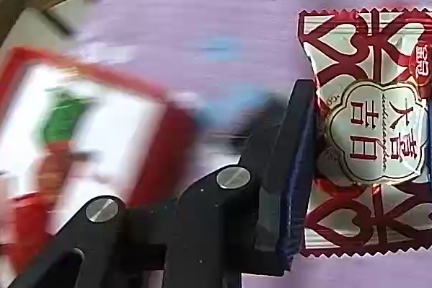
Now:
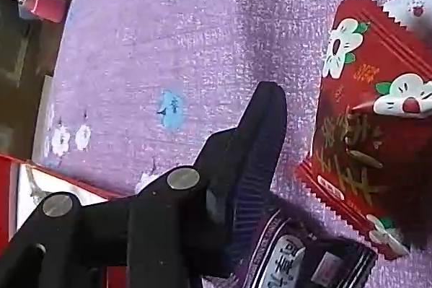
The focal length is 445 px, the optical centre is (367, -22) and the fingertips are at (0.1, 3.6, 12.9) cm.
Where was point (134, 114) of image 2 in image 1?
[184, 46]
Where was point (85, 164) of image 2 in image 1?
[125, 72]
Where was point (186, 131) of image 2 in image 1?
[232, 65]
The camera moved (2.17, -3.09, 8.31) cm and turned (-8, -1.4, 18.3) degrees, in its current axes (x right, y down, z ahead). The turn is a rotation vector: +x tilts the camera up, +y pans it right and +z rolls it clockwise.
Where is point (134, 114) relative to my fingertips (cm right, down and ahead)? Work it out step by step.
Same point in image 1: (184, 46)
Lens distortion: too large to triangulate
Depth ≈ 21.8 cm
Right of the camera ≈ -13.2 cm
Down from the camera ≈ 7.7 cm
Offset = (right, down, depth) - fingertips = (-13.2, 7.7, 21.8) - (0.1, 3.6, 12.9) = (-13.3, 4.1, 8.9) cm
Between the fingers? no
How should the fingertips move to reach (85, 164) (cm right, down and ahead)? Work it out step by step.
Same point in image 1: (125, 72)
Lens distortion: too large to triangulate
Depth ≈ 22.8 cm
Right of the camera ≈ -18.4 cm
Down from the camera ≈ 12.1 cm
Offset = (right, down, depth) - fingertips = (-18.4, 12.1, 22.8) - (0.1, 3.6, 12.9) = (-18.5, 8.5, 9.9) cm
Between the fingers? no
